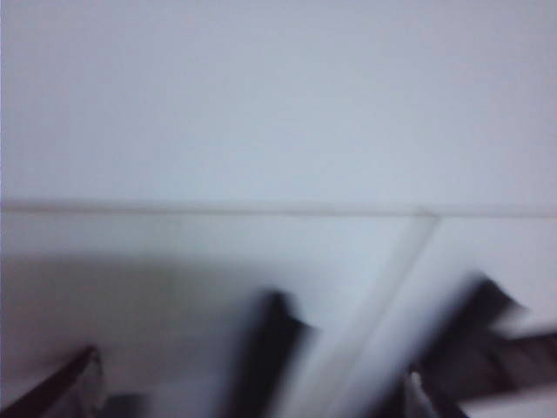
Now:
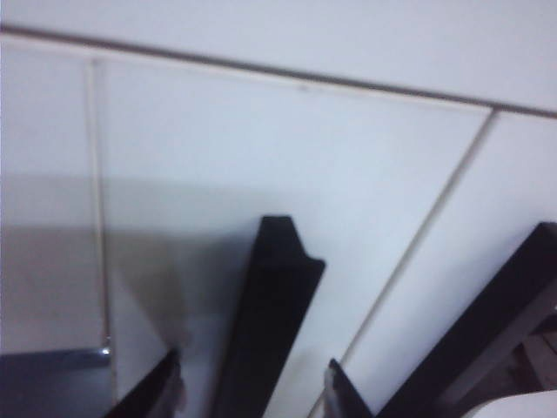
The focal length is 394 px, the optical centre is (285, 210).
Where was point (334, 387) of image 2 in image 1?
on the gripper
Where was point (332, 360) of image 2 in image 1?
moved
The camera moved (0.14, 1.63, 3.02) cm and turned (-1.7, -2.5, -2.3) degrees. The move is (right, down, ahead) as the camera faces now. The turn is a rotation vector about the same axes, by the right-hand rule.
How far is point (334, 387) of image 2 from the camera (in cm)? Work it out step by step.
Same point in image 1: it moves with the camera, so can't triangulate
Depth ≈ 8.7 cm
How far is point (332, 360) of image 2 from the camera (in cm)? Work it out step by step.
Same point in image 1: it moved, so can't triangulate
Depth ≈ 9.3 cm
